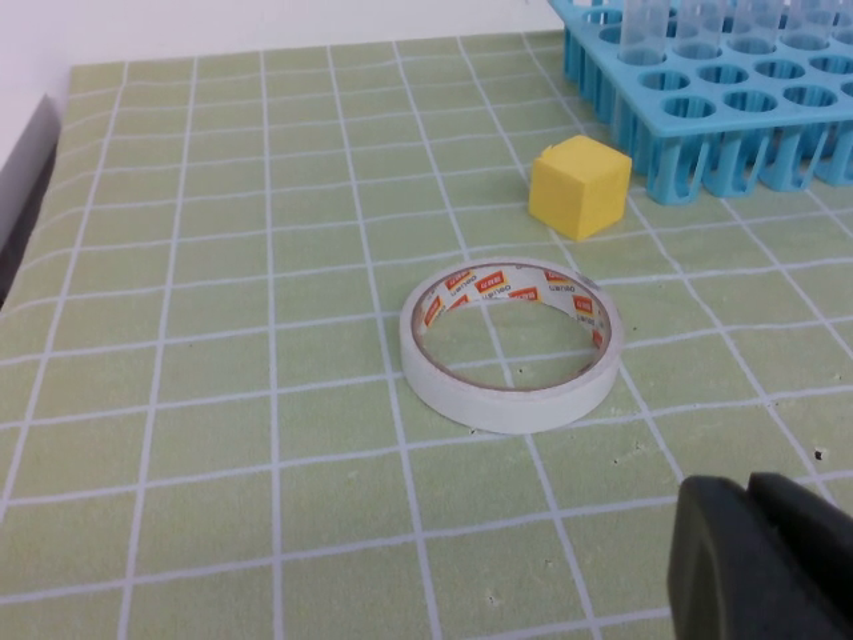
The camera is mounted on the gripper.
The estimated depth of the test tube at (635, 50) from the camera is 18.1 in.
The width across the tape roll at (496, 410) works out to 3.5 in.
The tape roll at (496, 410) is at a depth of 12.1 in.
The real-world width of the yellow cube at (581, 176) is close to 2.2 in.
